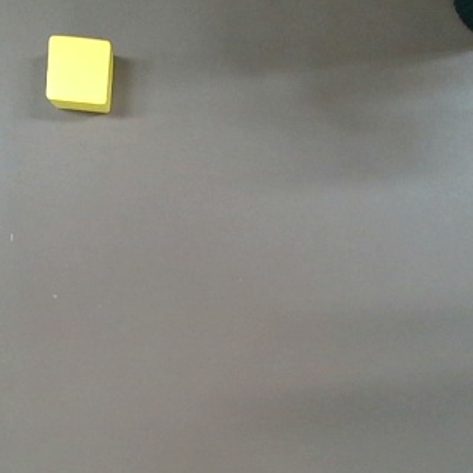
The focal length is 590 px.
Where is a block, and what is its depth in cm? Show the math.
Location: (80, 73)
Opposite edges: (45, 72), (113, 76)
Apparent size = sqrt((113 - 45)**2 + (76 - 72)**2) = 68 px
True size ~ 5.5 cm
Depth = focal length * true size / apparent size = 590 * 5.5 / 68 = 47.7 cm
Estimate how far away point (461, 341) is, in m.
0.57
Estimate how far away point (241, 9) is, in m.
0.51
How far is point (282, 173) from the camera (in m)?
0.54
